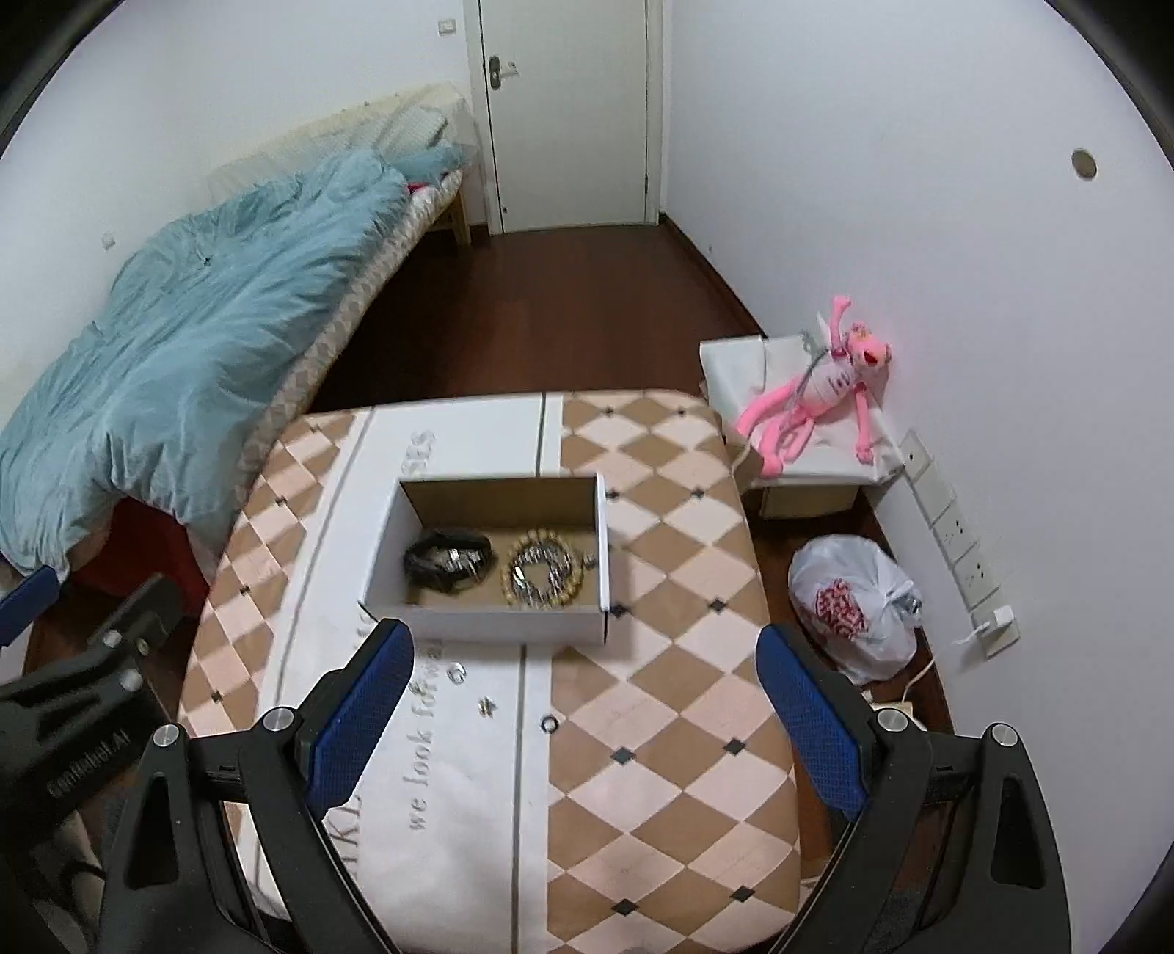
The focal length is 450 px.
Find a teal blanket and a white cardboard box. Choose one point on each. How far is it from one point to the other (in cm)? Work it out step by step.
Teal blanket: at (246, 303), depth ≈ 55.2 cm
White cardboard box: at (499, 508), depth ≈ 39.3 cm
Difference in the image plane ≈ 59.7 cm
Depth difference = 55.2 - 39.3 = 15.9 cm
Straight-line distance = √(difference in the image plane² + depth difference²) = √(59.7² + 15.9²) = 61.8 cm
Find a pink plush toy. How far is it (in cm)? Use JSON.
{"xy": [792, 409], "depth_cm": 84.1}
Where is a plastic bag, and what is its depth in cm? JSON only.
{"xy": [853, 597], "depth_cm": 61.2}
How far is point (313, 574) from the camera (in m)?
0.39
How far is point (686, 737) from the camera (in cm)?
29.5
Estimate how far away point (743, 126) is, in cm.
101.2
